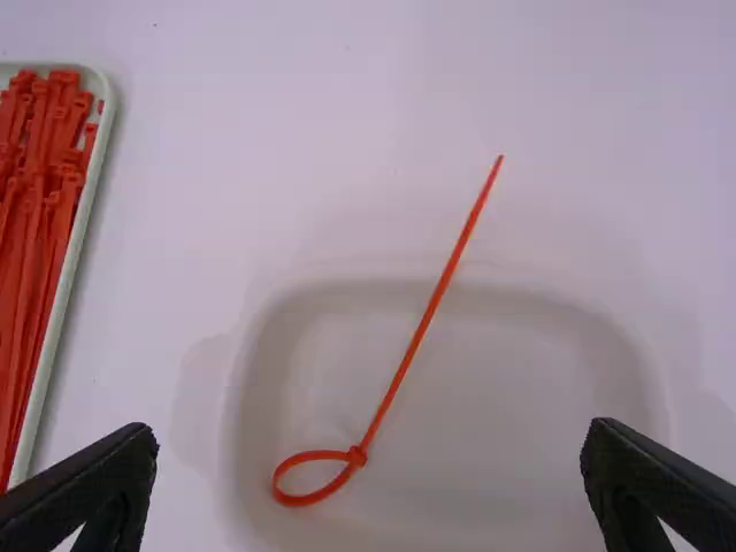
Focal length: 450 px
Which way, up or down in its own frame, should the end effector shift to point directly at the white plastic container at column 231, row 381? down
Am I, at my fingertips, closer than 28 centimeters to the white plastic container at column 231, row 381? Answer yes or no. yes
